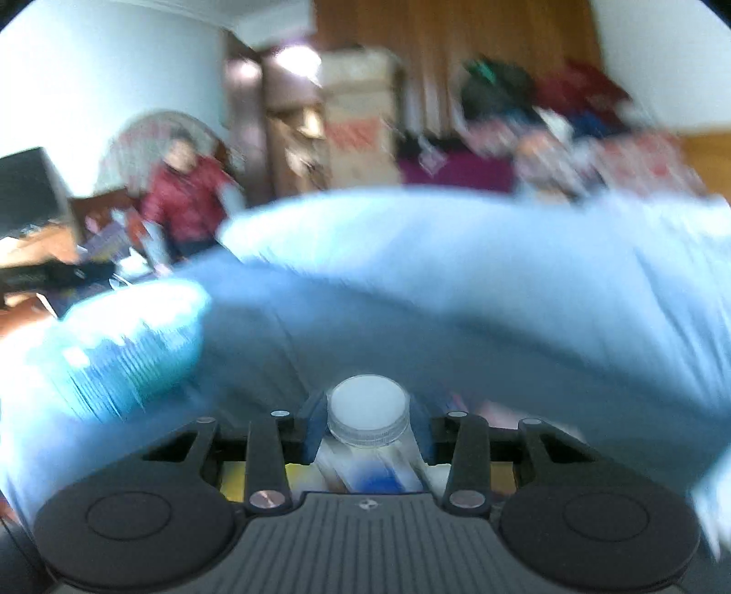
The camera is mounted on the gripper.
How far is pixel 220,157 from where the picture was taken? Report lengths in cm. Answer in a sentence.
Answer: From the lens, pixel 220,157 is about 240 cm away.
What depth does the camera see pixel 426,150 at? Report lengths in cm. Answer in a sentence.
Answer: Pixel 426,150 lies at roughly 160 cm from the camera.
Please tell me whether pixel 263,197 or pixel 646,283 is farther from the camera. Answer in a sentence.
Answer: Seen from the camera, of pixel 263,197 and pixel 646,283 the further one is pixel 263,197.
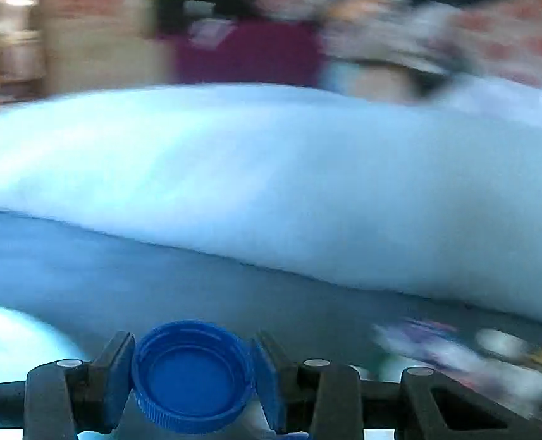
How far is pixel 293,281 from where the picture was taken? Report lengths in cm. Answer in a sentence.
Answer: From the lens, pixel 293,281 is about 61 cm away.
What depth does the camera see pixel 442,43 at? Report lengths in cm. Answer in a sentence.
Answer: Pixel 442,43 lies at roughly 136 cm from the camera.
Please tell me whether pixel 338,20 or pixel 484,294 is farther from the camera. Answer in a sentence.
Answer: Seen from the camera, of pixel 338,20 and pixel 484,294 the further one is pixel 338,20.
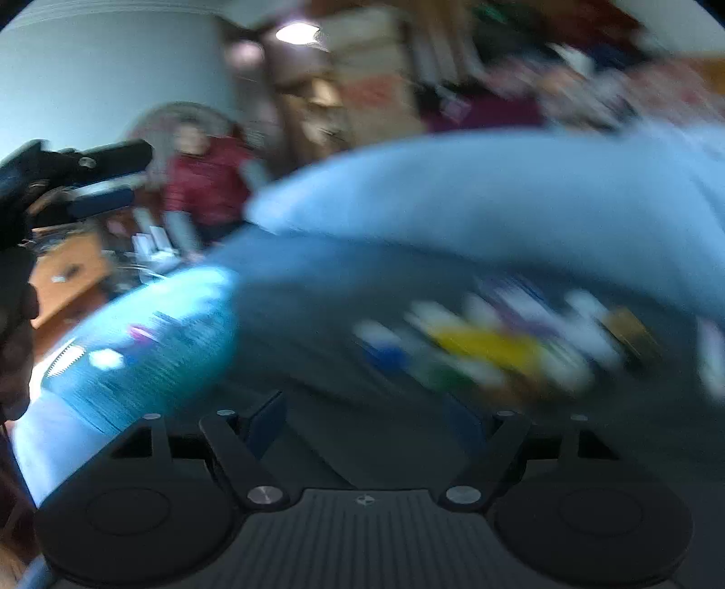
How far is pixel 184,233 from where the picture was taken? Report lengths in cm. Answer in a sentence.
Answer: From the lens, pixel 184,233 is about 155 cm away.
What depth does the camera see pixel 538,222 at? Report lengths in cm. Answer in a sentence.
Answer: Pixel 538,222 lies at roughly 43 cm from the camera.
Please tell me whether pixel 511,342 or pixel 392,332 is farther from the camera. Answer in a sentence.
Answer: Seen from the camera, of pixel 511,342 and pixel 392,332 the further one is pixel 392,332.
